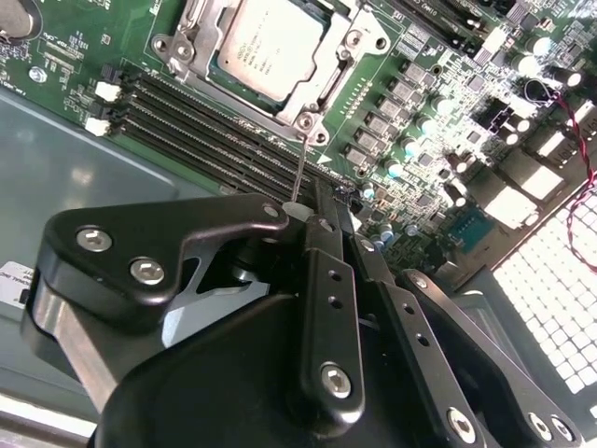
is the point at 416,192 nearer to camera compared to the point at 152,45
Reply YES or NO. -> NO
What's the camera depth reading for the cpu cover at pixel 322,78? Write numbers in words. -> Eighteen centimetres
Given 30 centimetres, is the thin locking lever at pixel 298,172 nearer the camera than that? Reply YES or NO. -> YES
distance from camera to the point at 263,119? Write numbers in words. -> Twenty centimetres
